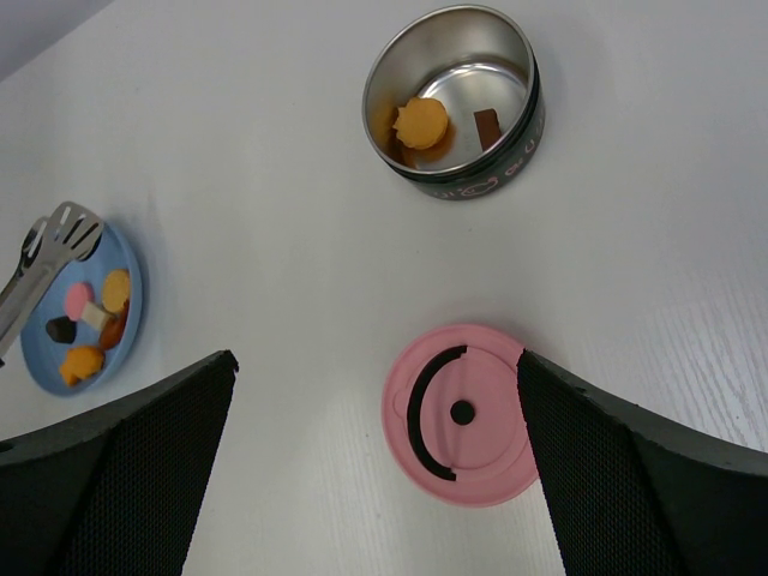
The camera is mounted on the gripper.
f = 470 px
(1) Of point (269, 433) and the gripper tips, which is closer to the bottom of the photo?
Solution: point (269, 433)
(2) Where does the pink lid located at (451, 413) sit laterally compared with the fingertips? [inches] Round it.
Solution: right by 2
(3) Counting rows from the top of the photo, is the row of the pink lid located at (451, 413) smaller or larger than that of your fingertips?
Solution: larger
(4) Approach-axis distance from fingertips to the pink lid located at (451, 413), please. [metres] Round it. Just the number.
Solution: 0.06
